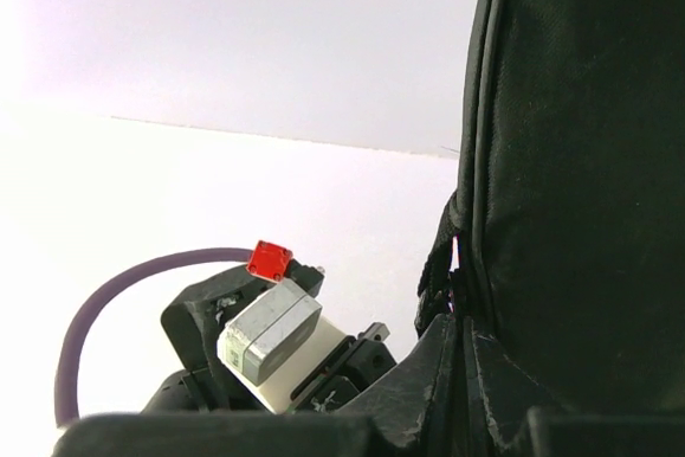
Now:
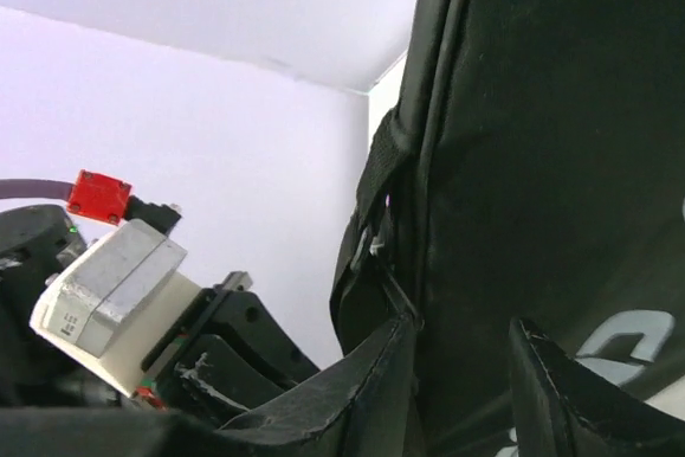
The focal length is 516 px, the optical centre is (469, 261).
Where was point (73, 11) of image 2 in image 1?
[305, 131]
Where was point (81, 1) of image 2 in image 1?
[310, 124]
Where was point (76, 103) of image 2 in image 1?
[303, 200]
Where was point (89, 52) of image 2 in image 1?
[314, 160]
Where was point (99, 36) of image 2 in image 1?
[322, 147]
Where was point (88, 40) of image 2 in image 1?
[314, 152]
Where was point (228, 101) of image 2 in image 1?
[414, 187]
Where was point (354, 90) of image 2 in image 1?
hidden
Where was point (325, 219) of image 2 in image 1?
hidden
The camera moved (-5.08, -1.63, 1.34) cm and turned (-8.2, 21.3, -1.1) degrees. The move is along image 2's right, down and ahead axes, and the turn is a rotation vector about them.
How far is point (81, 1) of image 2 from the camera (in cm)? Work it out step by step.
Match in image 1: (310, 124)
Lens distortion: too large to triangulate
Depth ~ 67.6 cm
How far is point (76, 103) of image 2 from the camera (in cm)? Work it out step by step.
Match in image 1: (303, 200)
Lens distortion: too large to triangulate
Depth ~ 70.0 cm
